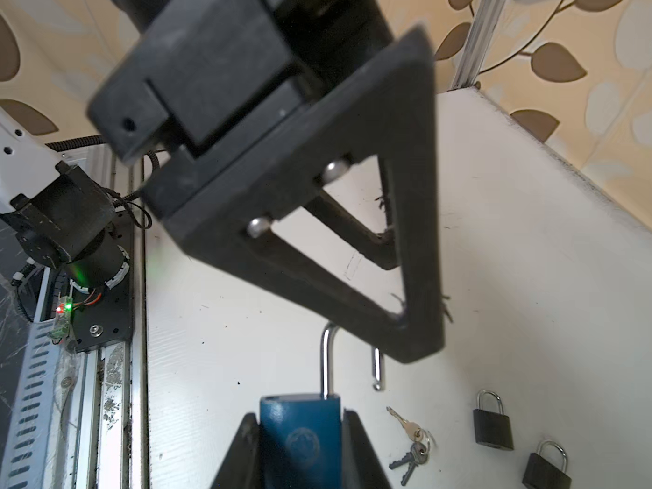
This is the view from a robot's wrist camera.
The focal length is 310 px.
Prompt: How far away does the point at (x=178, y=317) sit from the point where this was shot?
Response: about 0.373 m

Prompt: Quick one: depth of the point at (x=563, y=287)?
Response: about 0.433 m

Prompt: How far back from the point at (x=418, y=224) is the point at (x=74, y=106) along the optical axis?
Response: about 0.440 m

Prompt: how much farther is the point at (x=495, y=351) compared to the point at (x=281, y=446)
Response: about 0.287 m

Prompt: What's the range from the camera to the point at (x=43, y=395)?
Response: about 0.306 m

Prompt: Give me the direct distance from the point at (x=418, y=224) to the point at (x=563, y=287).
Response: about 0.456 m

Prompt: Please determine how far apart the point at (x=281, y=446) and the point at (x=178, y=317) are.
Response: about 0.335 m

